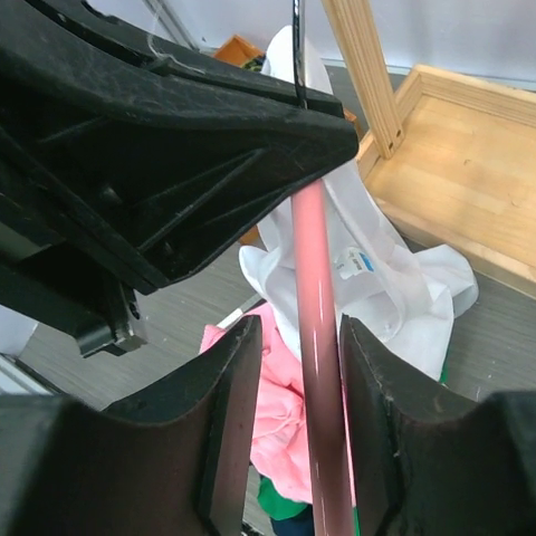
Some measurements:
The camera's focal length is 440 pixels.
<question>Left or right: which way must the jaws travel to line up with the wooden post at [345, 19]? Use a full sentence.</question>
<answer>Aligning the TCP with the wooden post at [345, 19] requires a shift to the right.</answer>
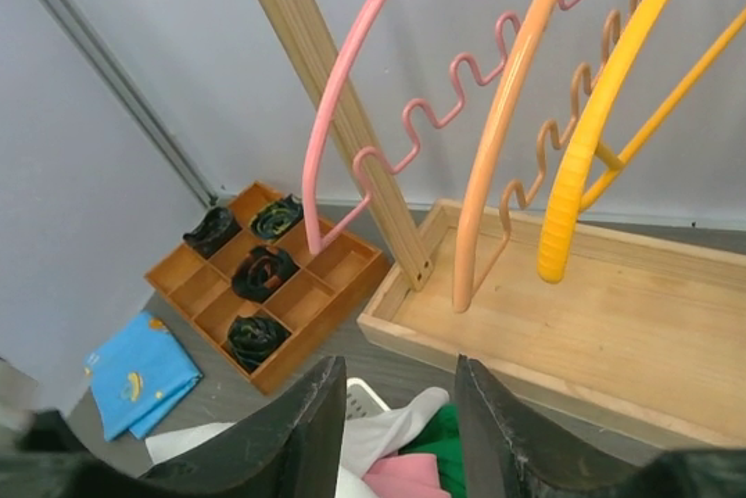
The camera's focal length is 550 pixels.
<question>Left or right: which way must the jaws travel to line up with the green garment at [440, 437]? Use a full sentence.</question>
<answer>Aligning the TCP with the green garment at [440, 437] requires a shift to the right.</answer>
